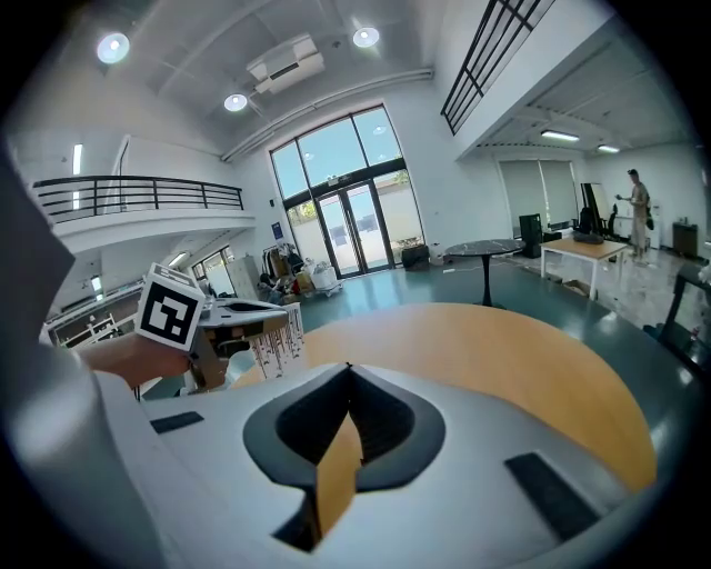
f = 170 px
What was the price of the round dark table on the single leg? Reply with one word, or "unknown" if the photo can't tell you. Unknown
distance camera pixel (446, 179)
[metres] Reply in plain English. 2.98 m or so.
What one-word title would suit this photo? Workshop
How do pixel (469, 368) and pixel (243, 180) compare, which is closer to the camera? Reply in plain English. Looks like pixel (469, 368).
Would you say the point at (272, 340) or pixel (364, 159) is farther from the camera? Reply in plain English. It would be pixel (364, 159).
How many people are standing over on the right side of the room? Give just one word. One
